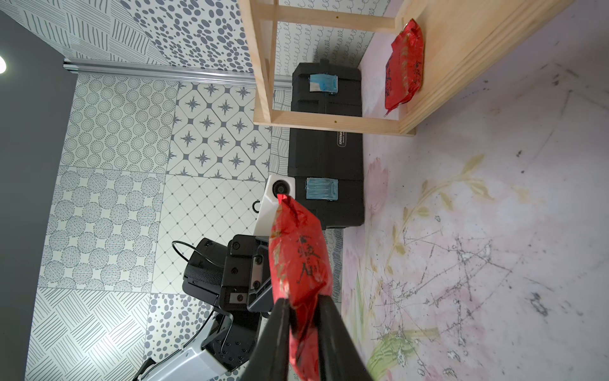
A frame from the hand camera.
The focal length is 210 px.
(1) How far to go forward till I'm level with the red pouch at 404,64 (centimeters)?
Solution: Something like 22.9 cm.
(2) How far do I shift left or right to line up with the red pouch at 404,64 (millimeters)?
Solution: Close to 122 mm right.
